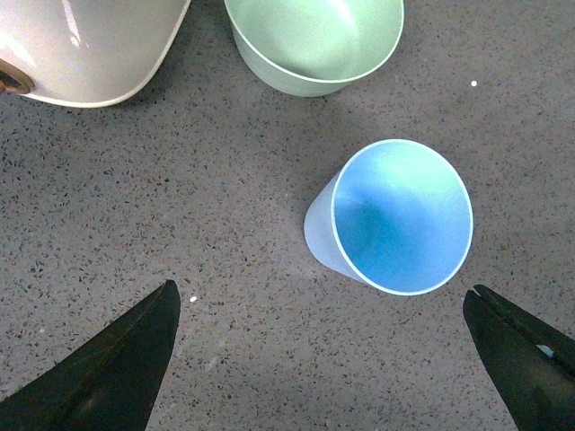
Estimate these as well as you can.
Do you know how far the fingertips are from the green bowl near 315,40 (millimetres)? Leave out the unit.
228
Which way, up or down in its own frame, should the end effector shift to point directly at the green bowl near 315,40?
up
